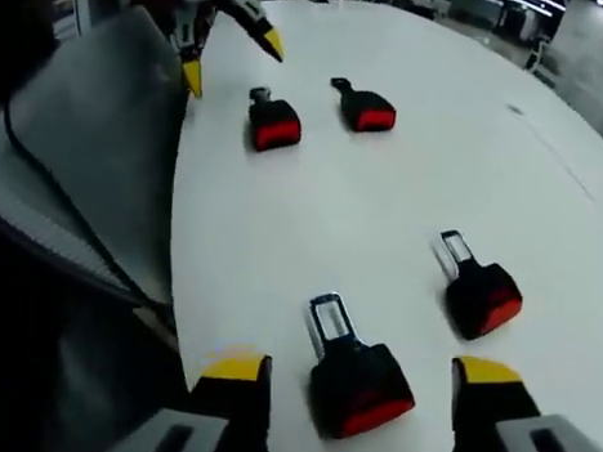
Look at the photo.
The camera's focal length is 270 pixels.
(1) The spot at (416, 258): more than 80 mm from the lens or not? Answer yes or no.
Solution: yes
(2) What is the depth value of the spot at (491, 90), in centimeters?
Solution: approx. 44 cm
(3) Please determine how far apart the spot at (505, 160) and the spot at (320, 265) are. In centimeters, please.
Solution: approx. 29 cm
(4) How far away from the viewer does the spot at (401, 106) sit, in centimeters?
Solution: approx. 34 cm
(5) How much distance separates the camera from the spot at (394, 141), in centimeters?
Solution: approx. 28 cm
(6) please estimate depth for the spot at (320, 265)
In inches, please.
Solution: approx. 8 in
